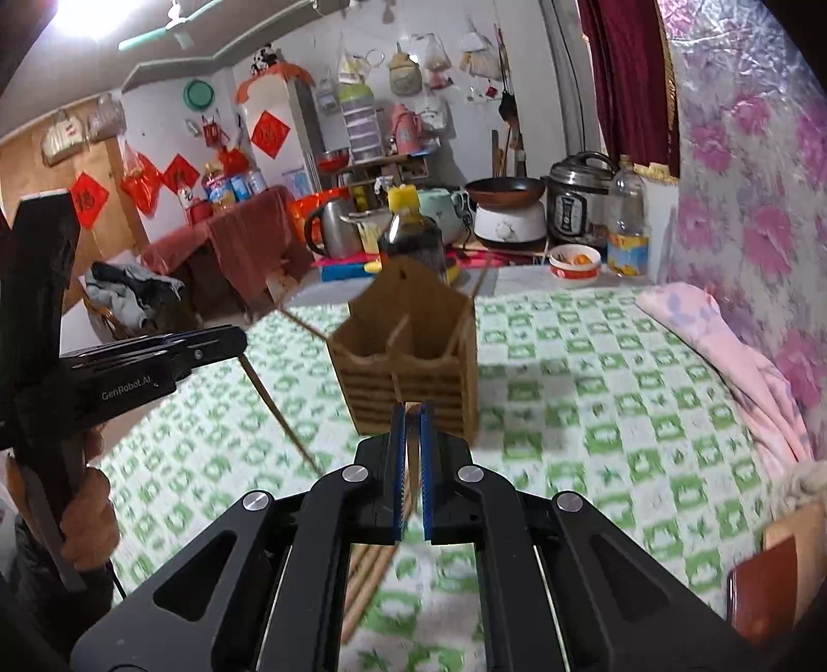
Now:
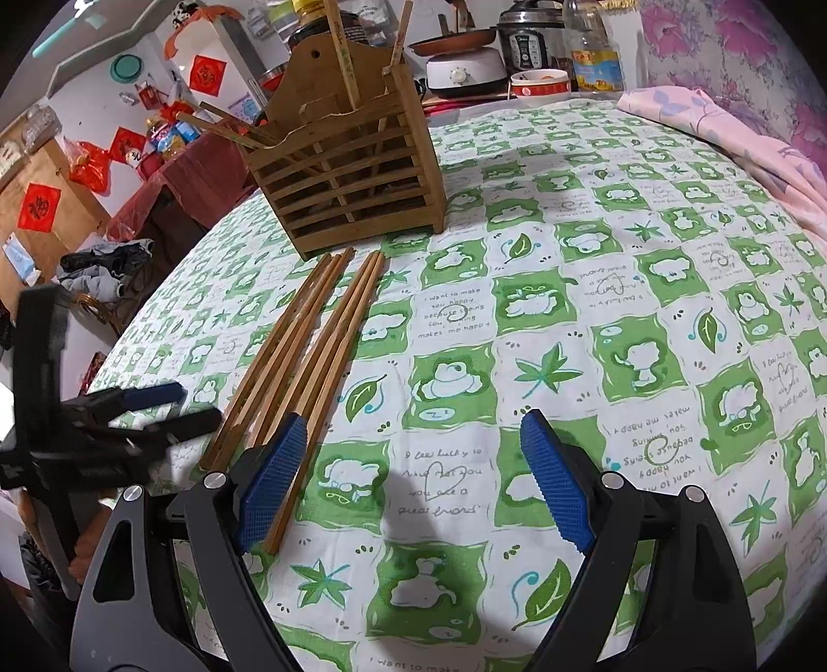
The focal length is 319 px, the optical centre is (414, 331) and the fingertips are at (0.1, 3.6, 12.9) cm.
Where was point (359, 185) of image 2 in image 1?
[416, 398]
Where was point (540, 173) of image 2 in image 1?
[552, 401]
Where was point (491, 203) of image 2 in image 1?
[509, 431]
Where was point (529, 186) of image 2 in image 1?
[540, 418]
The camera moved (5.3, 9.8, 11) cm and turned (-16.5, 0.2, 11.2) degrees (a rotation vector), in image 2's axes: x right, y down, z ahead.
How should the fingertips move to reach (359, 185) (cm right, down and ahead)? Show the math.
Match in image 1: (416, 398)
Lens distortion: too large to triangulate
Depth ~ 22.8 cm
Right of the camera ~ -4.3 cm
Down from the camera ~ -11.4 cm
From the fingertips = (right, down, depth) - fingertips = (-4.3, -11.4, 22.8) - (0.1, 3.6, 12.9) = (-4.4, -15.0, 9.9) cm
Would the fingertips close on that exact spot? no
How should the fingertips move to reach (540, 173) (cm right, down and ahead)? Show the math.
Match in image 1: (552, 401)
Lens distortion: too large to triangulate
Depth ~ 26.3 cm
Right of the camera ~ 12.2 cm
Down from the camera ~ -15.3 cm
From the fingertips = (right, down, depth) - fingertips = (12.2, -15.3, 26.3) - (0.1, 3.6, 12.9) = (12.1, -18.9, 13.4) cm
Would the fingertips close on that exact spot? no
